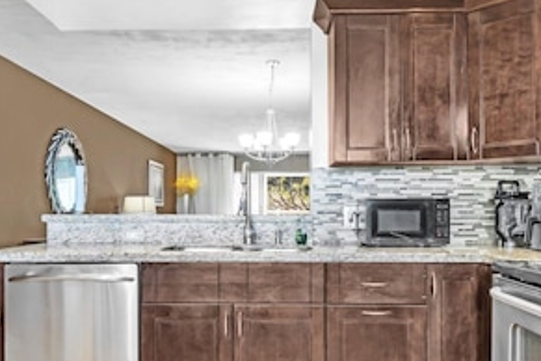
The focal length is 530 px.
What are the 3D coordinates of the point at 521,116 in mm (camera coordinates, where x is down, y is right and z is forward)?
(-308, 1239, 2627)

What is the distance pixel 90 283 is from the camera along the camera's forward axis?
2.38 meters

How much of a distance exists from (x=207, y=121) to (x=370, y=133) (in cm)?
501

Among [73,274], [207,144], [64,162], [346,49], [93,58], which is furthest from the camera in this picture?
[207,144]

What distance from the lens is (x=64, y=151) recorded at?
577cm

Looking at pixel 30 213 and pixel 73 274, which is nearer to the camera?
pixel 73 274

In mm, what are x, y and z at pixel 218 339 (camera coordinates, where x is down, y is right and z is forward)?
(743, -242, 2398)

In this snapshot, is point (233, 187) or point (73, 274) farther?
point (233, 187)

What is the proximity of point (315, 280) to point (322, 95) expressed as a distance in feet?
3.87

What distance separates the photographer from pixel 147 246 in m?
2.87

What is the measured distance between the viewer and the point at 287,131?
8.28 metres

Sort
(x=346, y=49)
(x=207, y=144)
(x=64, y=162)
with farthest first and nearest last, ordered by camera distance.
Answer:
(x=207, y=144) > (x=64, y=162) > (x=346, y=49)

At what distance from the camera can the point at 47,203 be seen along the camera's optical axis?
5259 millimetres

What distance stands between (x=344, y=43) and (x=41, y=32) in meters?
2.36

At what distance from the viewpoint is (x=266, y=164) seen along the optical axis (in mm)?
11089

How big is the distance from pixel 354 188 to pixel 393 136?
42cm

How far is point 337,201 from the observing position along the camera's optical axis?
3061mm

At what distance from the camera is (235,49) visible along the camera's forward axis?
430cm

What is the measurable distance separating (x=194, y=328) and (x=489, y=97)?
1.87m

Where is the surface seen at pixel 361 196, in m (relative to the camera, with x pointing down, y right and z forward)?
(0.10, 0.53, 3.05)

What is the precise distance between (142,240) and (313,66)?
145 centimetres

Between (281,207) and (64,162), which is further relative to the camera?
(281,207)

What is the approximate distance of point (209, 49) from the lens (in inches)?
170
